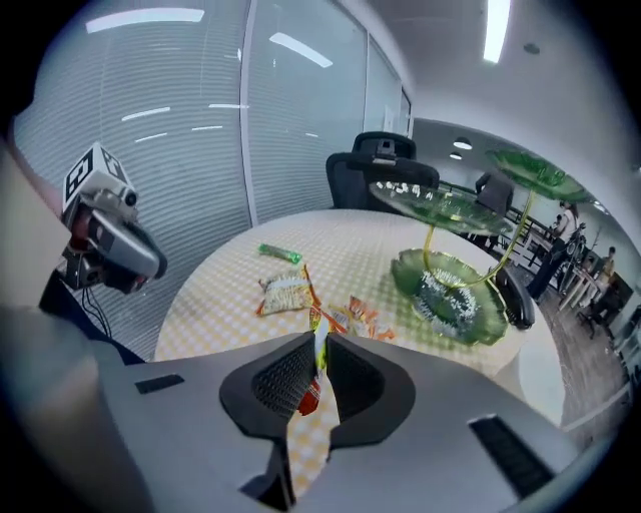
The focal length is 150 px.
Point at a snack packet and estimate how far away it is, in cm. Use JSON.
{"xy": [287, 291], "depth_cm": 23.0}
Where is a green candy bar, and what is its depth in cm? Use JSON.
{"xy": [265, 249], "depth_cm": 36.7}
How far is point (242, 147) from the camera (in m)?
0.527
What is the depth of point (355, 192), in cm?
71.0
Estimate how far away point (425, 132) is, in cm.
230.9
